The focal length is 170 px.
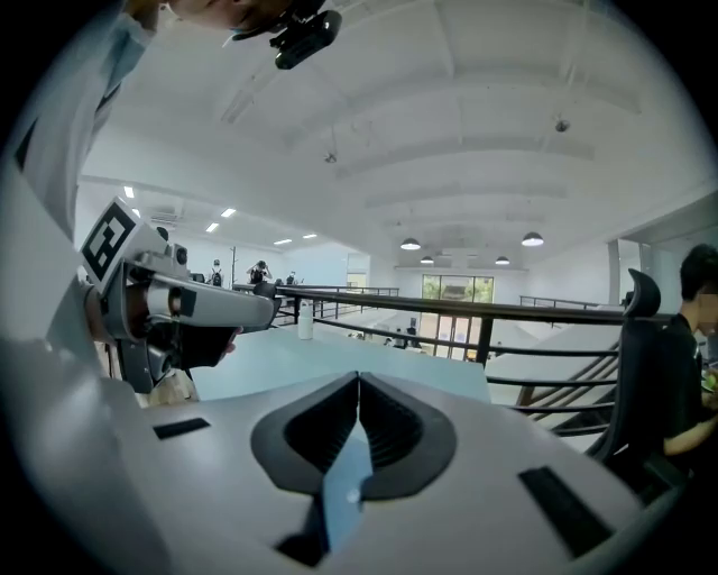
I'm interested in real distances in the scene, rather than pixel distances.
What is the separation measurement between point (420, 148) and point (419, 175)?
803mm

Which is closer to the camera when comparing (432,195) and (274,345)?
(274,345)

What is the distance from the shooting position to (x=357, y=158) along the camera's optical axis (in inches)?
122.55

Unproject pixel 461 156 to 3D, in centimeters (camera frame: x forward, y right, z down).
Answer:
(247.1, 200.3, -259.0)

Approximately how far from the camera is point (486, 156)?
2246mm

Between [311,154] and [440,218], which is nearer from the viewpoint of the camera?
[311,154]

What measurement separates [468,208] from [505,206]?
3.293ft

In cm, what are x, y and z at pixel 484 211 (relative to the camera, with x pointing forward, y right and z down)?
(389.4, 355.8, -223.5)

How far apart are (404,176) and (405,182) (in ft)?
0.729

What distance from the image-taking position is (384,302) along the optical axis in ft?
3.310

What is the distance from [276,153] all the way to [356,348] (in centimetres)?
394.4

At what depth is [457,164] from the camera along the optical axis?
2.720 m

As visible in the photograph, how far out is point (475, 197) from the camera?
3424mm

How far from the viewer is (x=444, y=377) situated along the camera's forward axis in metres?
0.561

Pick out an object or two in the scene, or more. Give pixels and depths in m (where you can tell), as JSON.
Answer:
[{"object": "bottle", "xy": [304, 319], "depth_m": 0.936}, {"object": "notebook", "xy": [348, 482]}]

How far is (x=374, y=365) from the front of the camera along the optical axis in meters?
0.677

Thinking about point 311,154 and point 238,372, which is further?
point 311,154

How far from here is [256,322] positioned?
0.135 meters
